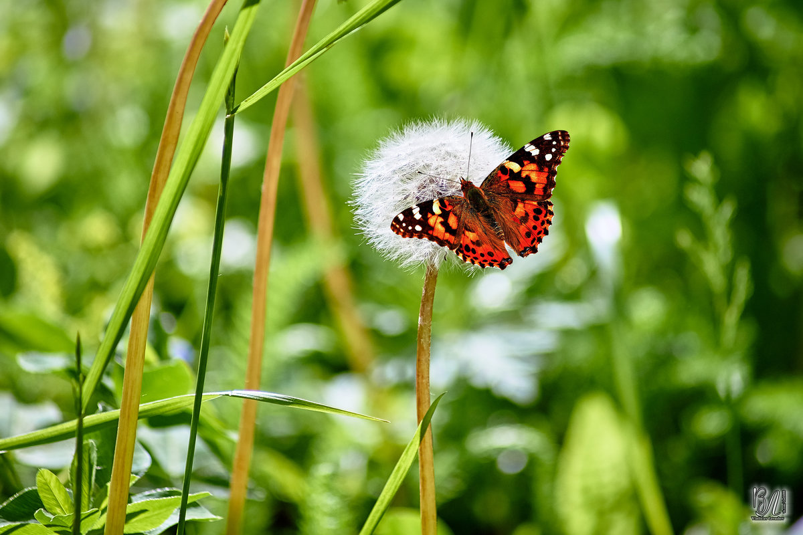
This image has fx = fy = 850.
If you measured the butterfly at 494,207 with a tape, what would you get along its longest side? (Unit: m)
0.052 metres, roughly.
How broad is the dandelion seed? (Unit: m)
Around 0.044 metres across.
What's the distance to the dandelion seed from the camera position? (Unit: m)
Close to 0.236 metres.
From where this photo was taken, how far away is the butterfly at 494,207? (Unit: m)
Somewhere near 0.242 metres.
